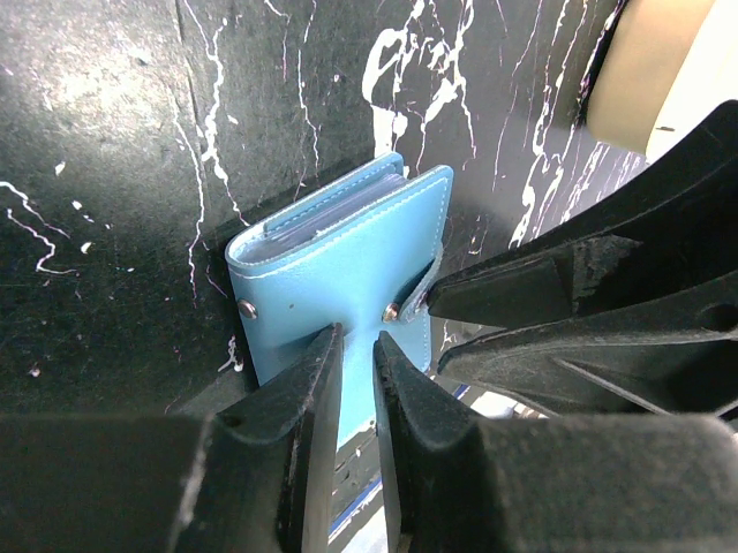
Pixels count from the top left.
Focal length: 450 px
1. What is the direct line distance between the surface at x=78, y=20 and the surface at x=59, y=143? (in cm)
2.0 cm
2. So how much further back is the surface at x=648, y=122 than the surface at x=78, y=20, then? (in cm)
18.2 cm
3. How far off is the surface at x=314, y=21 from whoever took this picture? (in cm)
10.5 cm
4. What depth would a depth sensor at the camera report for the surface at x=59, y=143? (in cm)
7.8 cm
